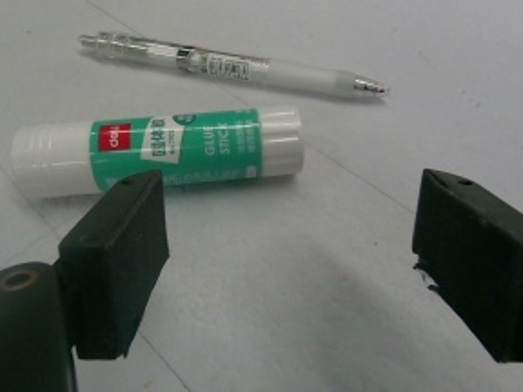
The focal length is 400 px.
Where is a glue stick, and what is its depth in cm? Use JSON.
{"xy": [73, 158], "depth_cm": 12.9}
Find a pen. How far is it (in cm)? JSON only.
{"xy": [118, 46], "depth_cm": 18.9}
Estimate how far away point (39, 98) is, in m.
0.178
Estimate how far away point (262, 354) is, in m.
0.113
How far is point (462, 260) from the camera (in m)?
0.081
